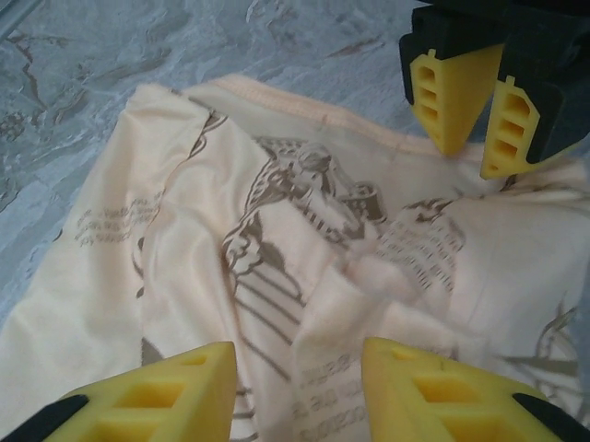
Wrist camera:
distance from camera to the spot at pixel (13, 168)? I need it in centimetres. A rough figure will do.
20 centimetres
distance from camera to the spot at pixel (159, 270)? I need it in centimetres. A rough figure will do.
17 centimetres
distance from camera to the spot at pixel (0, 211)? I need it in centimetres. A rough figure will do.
19 centimetres
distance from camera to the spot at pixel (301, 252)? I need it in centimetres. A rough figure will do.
15 centimetres
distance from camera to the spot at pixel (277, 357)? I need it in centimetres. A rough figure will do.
13 centimetres
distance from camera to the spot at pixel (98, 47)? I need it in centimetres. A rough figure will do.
26 centimetres
